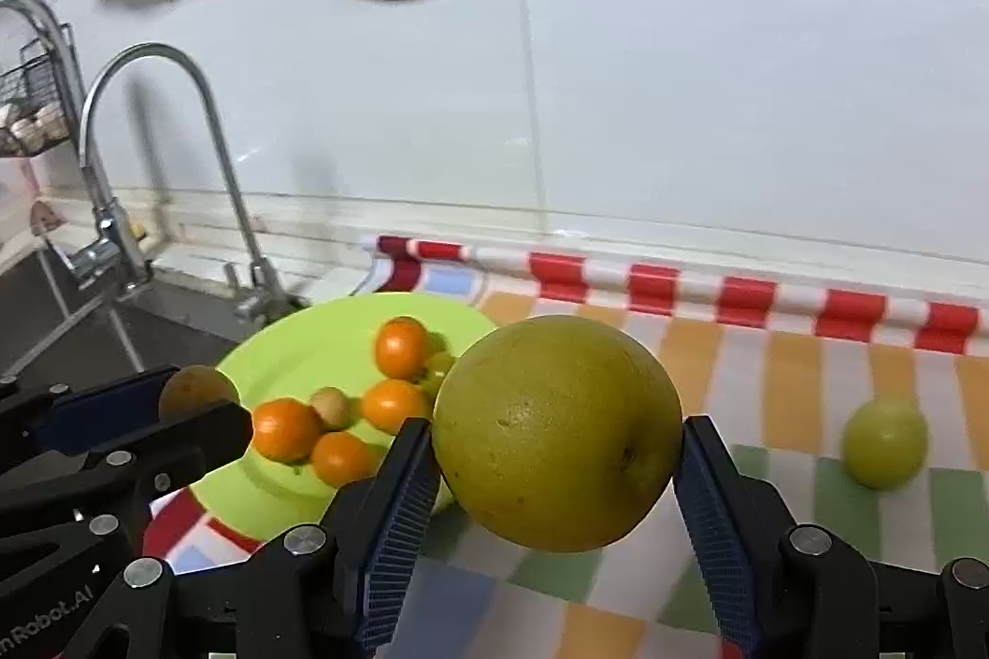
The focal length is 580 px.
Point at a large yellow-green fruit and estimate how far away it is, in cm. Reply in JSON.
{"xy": [555, 417], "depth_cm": 9.8}
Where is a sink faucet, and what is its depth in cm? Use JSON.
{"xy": [269, 299], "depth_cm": 44.2}
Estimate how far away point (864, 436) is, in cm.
25.7
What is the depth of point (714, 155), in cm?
35.9
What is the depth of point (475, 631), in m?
0.217
